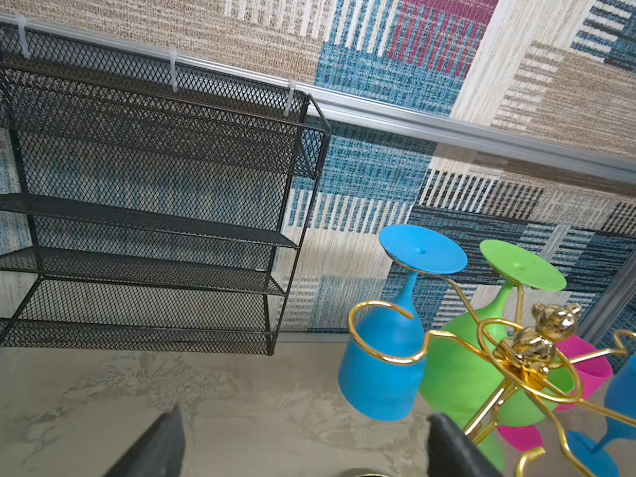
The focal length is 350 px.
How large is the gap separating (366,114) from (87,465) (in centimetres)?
50.4

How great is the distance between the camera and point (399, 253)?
0.942 feet

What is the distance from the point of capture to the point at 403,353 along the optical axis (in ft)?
1.060

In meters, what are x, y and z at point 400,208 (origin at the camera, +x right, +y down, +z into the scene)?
(0.138, -0.048, 0.589)

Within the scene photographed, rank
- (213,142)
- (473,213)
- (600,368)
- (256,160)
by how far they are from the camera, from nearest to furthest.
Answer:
1. (213,142)
2. (256,160)
3. (600,368)
4. (473,213)

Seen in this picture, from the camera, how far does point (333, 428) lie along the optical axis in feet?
1.608

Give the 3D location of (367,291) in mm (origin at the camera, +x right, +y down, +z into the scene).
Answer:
(91, 93, 659)

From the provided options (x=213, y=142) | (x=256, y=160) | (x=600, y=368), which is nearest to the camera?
(x=213, y=142)

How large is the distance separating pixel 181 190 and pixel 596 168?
25.24 inches

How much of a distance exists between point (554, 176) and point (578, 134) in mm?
72

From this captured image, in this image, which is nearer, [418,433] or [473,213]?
[418,433]

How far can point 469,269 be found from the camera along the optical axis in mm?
698

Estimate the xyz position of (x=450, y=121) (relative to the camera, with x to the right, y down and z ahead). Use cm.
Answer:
(17.6, -14.7, 46.7)

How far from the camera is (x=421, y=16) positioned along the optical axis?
17.23 inches

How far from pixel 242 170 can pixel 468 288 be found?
0.512m

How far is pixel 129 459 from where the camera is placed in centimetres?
7.4

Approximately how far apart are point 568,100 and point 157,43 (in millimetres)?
597

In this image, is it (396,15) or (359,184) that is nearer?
(396,15)

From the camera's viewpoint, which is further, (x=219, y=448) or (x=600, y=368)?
(x=600, y=368)

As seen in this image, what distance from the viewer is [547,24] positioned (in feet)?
1.574

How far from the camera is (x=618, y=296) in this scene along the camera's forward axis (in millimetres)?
804

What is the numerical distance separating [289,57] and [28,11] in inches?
10.96

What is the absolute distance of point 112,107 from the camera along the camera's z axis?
37.5 centimetres
